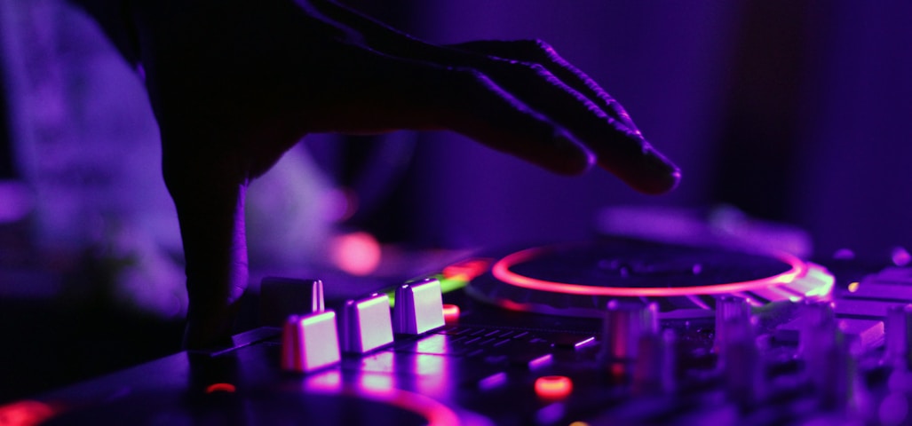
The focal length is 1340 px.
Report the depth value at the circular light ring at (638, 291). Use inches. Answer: Estimated at 21.4 in.
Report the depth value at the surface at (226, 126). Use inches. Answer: Estimated at 20.8 in.
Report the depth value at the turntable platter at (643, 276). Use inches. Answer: Estimated at 22.6 in.
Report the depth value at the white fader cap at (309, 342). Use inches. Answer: Estimated at 17.5 in.
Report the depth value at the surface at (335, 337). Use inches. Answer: Estimated at 17.8 in.
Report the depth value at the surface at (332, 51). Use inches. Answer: Estimated at 19.5 in.
